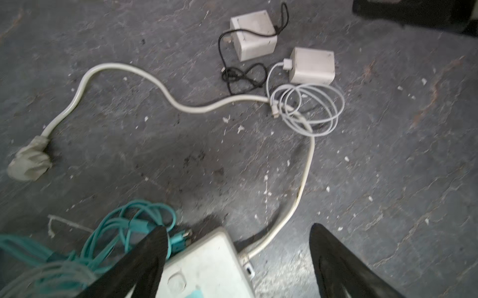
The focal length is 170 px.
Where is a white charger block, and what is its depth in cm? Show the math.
Pixel: (314, 62)
Edge pixels: (293, 65), (334, 66)
Apparent size = √((334 − 293)² + (66 − 65)²) = 41 px
Real size ≈ 6.1 cm
Depth = focal length × real size / apparent size = 170 × 6.1 / 41 = 25.3 cm
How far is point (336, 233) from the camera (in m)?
0.215
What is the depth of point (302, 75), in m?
0.239
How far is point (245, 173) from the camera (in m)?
0.226
